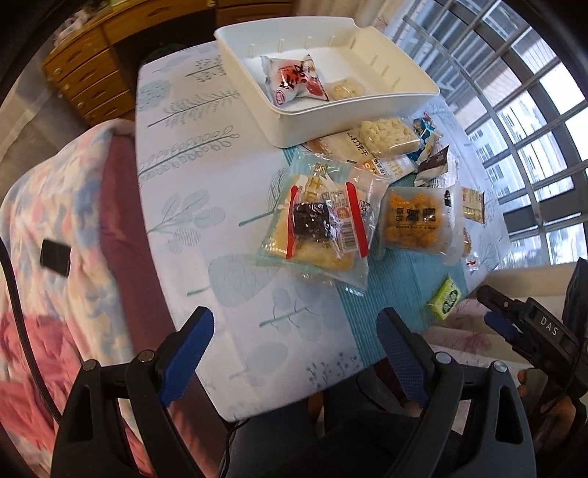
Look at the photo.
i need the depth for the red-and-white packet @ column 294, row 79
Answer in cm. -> 26 centimeters
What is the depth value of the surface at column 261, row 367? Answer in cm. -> 25 centimeters
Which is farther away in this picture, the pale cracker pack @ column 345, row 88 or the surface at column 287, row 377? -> the pale cracker pack @ column 345, row 88
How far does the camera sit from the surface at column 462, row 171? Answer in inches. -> 13 inches
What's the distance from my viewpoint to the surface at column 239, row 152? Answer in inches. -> 11 inches
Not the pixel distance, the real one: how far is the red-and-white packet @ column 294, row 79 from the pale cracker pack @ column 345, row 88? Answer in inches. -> 3 inches
